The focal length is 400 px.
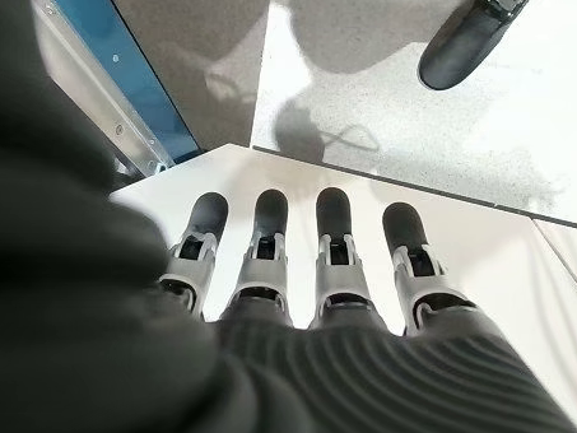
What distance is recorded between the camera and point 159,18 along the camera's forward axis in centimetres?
60.0

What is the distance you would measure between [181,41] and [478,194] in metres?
0.49

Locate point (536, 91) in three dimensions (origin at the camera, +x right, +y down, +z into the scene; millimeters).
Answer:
(305, -156, 501)

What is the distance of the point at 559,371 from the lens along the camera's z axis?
0.26 meters

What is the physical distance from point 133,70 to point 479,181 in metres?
0.46

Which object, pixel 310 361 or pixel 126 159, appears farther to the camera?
pixel 126 159

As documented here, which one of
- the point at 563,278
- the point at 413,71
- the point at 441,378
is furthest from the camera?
the point at 413,71

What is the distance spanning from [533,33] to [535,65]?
37mm

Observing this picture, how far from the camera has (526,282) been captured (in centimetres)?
37.0

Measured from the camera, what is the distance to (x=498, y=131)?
0.53m

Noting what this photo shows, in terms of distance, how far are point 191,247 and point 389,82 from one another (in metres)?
0.50

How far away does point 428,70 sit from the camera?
1.698 ft

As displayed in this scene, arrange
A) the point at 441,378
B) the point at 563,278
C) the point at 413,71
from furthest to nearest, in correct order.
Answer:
1. the point at 413,71
2. the point at 563,278
3. the point at 441,378

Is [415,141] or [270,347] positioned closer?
[270,347]

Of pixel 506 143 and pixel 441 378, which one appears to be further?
pixel 506 143

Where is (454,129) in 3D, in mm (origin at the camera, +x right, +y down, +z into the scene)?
(223, -119, 544)

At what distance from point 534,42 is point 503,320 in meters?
0.36

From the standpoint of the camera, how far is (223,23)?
0.58 m

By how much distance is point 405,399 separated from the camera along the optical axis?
0.06 metres

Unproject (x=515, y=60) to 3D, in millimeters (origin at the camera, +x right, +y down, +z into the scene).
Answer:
(277, -192, 495)

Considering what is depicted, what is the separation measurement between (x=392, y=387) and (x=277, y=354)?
0.02 m

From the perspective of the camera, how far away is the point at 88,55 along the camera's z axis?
0.32m

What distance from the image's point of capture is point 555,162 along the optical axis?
522 mm
